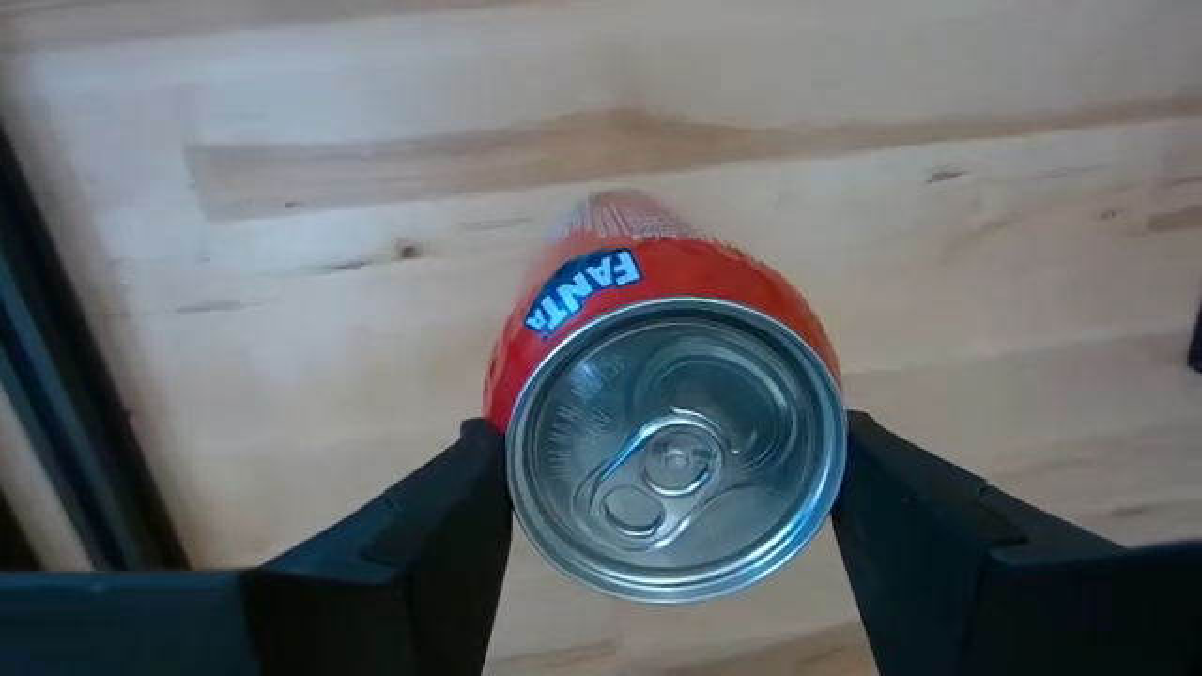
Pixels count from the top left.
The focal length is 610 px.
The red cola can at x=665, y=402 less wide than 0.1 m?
Yes
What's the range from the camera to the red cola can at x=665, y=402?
Around 0.095 m.
